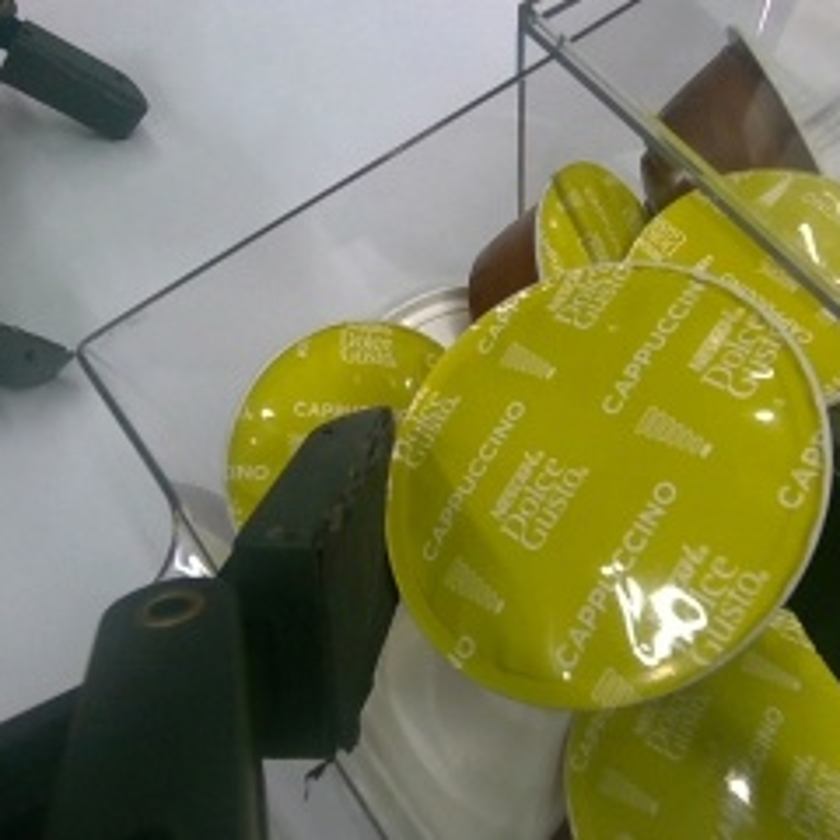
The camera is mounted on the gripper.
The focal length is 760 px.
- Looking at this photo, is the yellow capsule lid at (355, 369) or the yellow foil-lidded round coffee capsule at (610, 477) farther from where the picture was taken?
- the yellow capsule lid
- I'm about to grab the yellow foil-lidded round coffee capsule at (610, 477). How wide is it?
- 4.5 centimetres
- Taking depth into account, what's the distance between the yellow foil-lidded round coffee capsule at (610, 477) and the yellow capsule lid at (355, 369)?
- 7.2 centimetres
